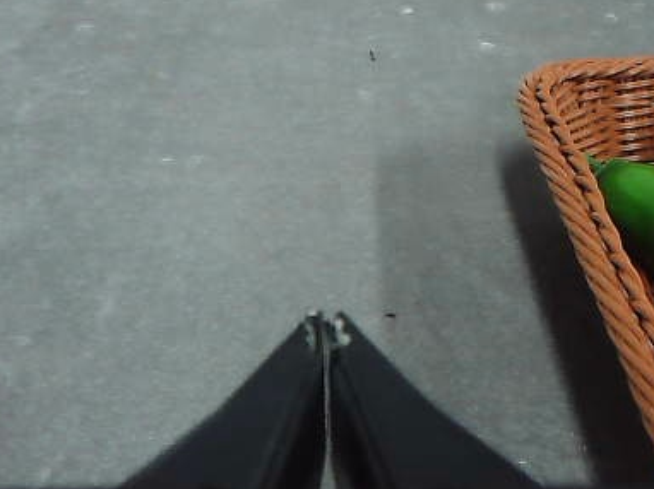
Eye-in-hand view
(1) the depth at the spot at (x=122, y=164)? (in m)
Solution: The camera is 0.400 m from the spot at (x=122, y=164).
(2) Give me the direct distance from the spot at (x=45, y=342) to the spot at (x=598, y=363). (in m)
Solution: Close to 0.206 m.
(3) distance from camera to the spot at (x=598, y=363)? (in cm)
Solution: I'd say 28.4 cm.
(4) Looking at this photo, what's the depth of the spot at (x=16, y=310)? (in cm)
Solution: Roughly 31.6 cm.
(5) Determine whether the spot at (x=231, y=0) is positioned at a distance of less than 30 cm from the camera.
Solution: Nope
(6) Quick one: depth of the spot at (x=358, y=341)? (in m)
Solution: 0.122 m or so.
